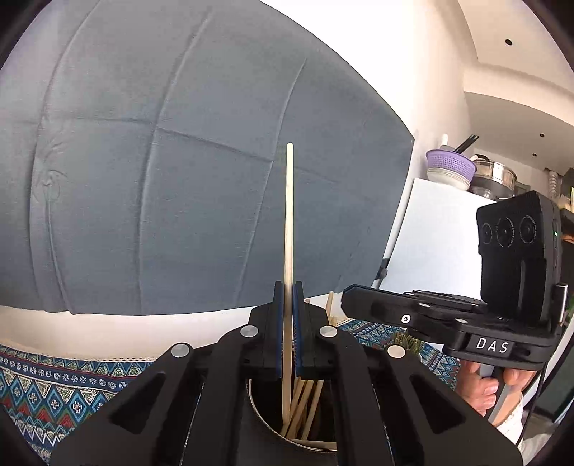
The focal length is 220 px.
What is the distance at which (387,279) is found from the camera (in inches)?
35.15

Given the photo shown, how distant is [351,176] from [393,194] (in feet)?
0.948

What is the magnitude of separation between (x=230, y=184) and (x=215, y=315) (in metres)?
0.287

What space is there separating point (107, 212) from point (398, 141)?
0.839 metres

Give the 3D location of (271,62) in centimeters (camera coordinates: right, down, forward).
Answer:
(-2.9, -32.8, 32.9)

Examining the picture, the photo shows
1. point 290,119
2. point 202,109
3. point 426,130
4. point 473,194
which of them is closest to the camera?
point 202,109

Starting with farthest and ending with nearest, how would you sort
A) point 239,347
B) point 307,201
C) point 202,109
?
point 307,201 > point 202,109 > point 239,347

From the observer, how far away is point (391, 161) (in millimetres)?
672

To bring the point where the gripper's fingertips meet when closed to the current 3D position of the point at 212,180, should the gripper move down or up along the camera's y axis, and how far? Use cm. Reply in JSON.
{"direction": "up", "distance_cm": 12.7}

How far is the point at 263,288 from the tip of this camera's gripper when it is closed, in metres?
0.399

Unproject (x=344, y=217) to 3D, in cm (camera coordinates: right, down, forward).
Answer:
(16.3, -4.6, 60.6)

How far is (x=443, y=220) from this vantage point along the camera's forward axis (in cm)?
71.2

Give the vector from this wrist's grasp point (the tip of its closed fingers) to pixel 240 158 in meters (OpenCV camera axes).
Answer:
(-0.080, -0.170, 0.243)

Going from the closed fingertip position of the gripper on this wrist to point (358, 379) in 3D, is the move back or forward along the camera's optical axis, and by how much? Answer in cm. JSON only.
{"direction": "back", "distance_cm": 7.6}

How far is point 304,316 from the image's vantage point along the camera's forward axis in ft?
0.333

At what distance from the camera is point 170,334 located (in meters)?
0.396

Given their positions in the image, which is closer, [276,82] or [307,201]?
[276,82]

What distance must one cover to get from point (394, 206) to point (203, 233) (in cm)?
70.3

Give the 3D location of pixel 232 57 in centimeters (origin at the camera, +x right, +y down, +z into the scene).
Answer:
(-9.4, -30.8, 28.7)

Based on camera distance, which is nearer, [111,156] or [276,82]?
[111,156]

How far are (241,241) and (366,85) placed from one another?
535 mm

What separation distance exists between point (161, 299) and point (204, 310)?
0.102m

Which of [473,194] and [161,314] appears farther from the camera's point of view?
[473,194]

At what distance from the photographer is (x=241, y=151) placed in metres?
0.368

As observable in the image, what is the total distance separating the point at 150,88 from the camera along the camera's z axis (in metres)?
0.235

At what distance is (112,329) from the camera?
309 mm

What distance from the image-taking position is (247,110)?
1.135 ft
